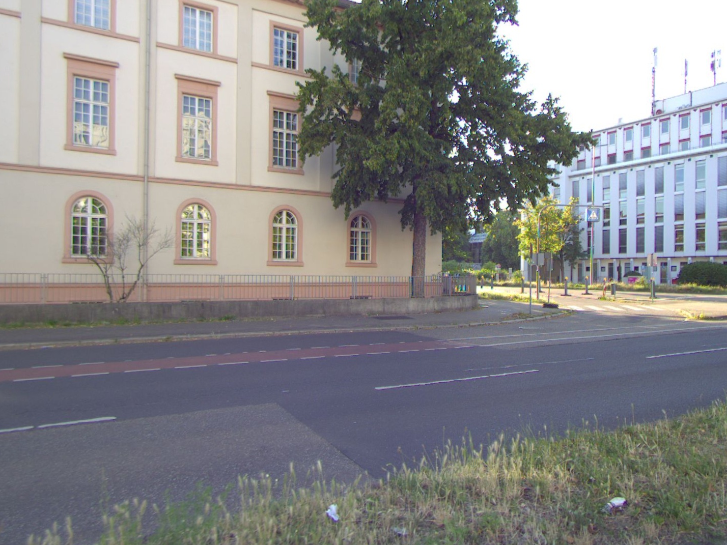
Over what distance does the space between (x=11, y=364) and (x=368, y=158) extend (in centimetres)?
1044

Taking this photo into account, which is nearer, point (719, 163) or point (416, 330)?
point (416, 330)

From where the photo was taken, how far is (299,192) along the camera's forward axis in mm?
21571

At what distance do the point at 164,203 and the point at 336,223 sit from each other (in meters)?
6.97

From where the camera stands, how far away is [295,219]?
21575 mm

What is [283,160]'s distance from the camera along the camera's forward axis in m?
21.7

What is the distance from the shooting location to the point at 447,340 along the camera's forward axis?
11354 millimetres

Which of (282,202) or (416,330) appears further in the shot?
(282,202)

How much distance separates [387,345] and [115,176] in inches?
520

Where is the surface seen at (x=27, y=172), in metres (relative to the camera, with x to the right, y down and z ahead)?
(-11.25, -3.24, 17.46)

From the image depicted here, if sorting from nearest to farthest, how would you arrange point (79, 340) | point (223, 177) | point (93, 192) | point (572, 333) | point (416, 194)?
point (79, 340) < point (572, 333) < point (416, 194) < point (93, 192) < point (223, 177)

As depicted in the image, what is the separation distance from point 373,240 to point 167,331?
11837mm

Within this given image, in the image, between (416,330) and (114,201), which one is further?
(114,201)

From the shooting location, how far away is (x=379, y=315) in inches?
668

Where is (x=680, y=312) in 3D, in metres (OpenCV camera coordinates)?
(13.24, 1.62, 20.18)

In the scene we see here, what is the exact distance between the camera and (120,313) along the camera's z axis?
49.0 feet

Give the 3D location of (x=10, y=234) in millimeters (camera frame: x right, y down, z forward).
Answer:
(-11634, -1192, 17273)

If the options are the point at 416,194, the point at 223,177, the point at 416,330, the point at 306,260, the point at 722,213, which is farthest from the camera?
the point at 722,213

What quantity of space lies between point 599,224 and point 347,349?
2652 inches

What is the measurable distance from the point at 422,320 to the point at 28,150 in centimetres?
1425

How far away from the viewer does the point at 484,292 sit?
33.6 meters

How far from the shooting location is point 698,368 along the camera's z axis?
7.66 metres

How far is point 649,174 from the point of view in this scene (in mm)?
62265
